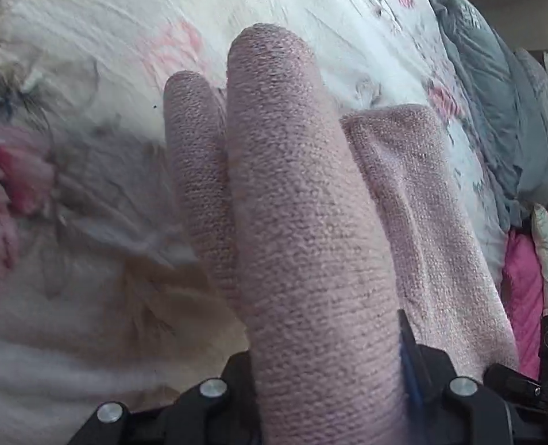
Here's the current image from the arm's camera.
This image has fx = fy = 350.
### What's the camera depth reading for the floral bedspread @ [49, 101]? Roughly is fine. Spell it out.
one hundred forty-four millimetres

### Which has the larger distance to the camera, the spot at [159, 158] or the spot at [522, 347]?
the spot at [522, 347]

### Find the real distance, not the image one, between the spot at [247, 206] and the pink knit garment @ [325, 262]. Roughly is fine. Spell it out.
twenty-five millimetres

